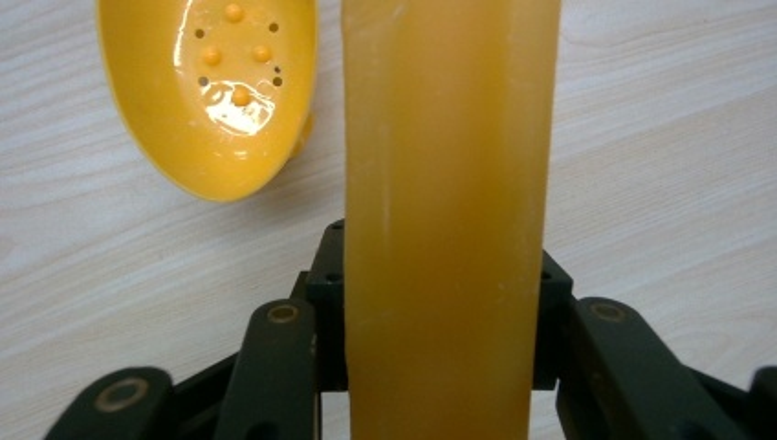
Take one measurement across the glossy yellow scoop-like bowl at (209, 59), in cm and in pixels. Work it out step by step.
Real size ≈ 6.8 cm
Edges: (116, 100), (310, 100)
Size in the image = 310 − 116 = 194 px
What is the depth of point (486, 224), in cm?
6.2
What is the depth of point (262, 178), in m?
0.148
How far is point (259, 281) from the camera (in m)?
0.203
